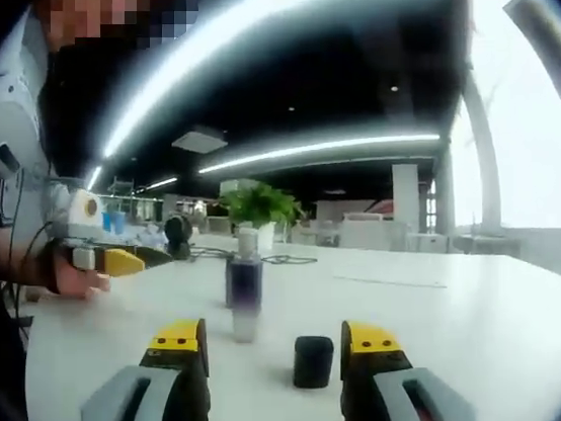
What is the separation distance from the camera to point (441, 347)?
143mm

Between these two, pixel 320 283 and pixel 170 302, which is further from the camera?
pixel 320 283

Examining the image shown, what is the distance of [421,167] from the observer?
4505mm

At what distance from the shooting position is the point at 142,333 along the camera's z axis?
17.1cm

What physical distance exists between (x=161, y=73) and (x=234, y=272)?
10.400 feet

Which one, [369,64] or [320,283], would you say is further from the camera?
[369,64]

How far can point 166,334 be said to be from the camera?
75 millimetres

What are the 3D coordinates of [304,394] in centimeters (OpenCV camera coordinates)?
(1.7, 13.5, 11.4)

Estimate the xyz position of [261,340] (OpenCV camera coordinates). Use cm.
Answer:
(-2.0, 13.9, 20.0)

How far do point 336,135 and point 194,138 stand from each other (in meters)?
2.86

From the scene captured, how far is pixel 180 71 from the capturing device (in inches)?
86.87

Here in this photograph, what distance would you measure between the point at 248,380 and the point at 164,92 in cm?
359.1

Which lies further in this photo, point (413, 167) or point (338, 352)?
point (413, 167)

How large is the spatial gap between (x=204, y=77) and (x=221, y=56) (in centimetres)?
50.4

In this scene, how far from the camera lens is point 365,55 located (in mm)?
1903

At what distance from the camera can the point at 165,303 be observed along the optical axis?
274 mm

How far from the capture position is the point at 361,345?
73 mm

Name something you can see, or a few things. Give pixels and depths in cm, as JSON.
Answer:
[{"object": "bottle", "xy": [244, 286], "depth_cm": 19.7}, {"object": "potted plant", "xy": [261, 201], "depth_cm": 95.6}, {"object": "cap", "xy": [313, 361], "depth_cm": 12.5}]
